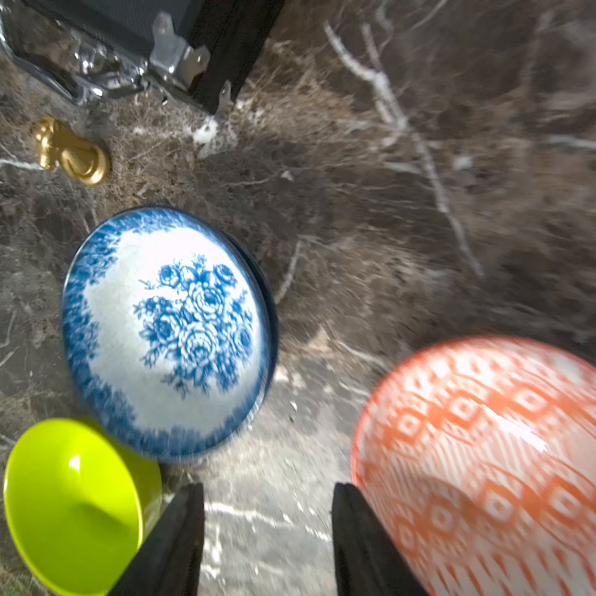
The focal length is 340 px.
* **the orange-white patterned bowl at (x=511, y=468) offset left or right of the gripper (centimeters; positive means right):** 12.8
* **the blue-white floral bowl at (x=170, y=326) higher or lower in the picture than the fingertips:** higher
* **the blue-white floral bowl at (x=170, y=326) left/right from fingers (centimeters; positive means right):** -6.1
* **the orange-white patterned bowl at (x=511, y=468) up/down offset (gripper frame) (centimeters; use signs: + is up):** -6.0
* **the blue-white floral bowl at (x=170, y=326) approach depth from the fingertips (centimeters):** 12.2
